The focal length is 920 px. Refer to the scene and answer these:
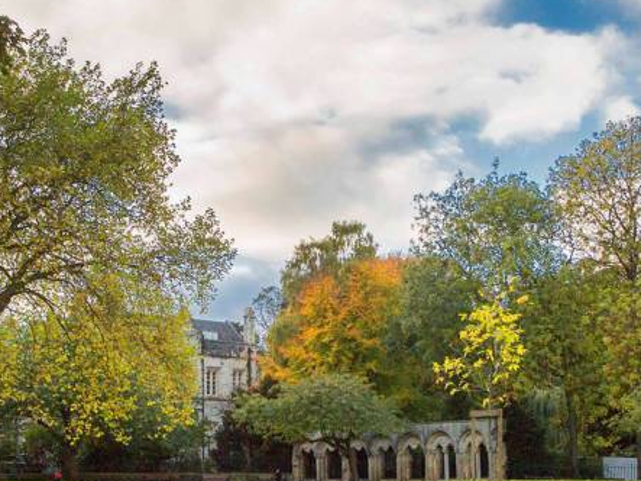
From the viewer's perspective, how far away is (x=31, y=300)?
28175 millimetres

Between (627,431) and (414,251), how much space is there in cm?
1995

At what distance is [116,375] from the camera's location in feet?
86.0

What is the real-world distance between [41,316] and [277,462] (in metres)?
34.3

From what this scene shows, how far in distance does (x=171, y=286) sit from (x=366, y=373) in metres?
29.1

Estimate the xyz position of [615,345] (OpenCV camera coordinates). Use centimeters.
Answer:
(1137, 409, 3607)

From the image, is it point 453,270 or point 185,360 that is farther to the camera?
point 453,270

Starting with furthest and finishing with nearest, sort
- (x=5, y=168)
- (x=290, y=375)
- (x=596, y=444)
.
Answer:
(x=290, y=375) > (x=596, y=444) > (x=5, y=168)

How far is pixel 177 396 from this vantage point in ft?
88.1

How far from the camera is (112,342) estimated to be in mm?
26100

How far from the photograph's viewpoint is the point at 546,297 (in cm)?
4720

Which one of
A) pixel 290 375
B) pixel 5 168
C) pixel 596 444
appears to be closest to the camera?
pixel 5 168

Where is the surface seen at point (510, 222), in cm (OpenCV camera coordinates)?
(1008, -92, 4995)

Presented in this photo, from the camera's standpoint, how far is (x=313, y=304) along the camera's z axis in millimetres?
55238

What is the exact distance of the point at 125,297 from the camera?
87.6 ft

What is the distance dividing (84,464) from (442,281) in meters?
24.5

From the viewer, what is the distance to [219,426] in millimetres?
70648

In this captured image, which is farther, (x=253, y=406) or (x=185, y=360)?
(x=253, y=406)

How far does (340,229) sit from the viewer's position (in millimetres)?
62935

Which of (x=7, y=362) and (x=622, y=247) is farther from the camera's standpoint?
(x=622, y=247)

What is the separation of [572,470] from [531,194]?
47.8 feet

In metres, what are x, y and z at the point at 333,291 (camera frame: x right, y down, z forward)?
(0.76, 3.15, 55.88)

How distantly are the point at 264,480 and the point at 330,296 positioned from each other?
38.9ft
